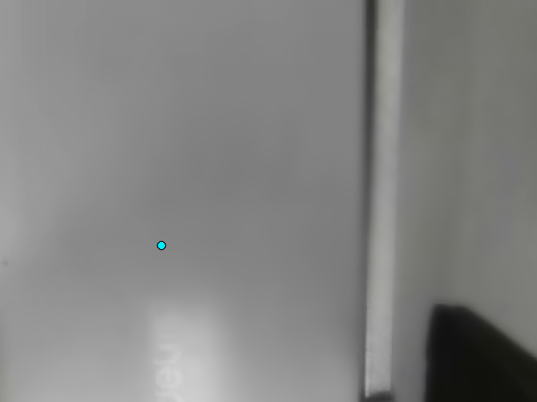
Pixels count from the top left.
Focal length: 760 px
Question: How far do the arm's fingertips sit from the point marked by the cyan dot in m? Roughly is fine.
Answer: ~0.02 m

